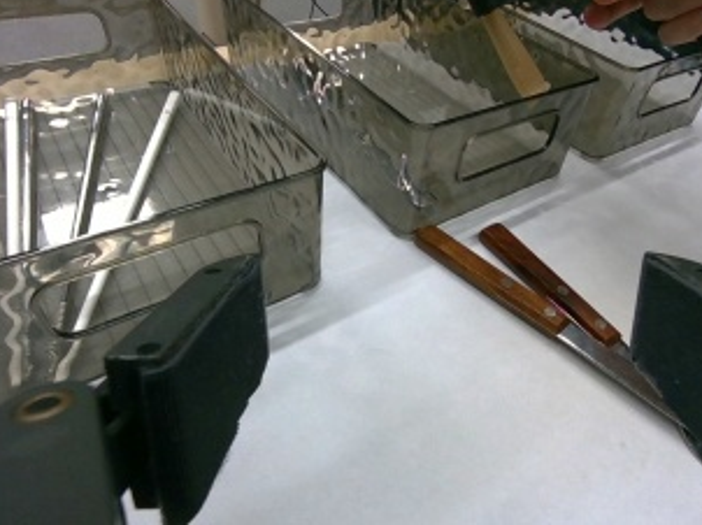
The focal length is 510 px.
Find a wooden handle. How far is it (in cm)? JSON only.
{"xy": [498, 240], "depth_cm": 29.6}
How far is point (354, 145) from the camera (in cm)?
30.5
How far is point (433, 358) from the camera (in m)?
0.242
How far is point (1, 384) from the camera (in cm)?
18.5
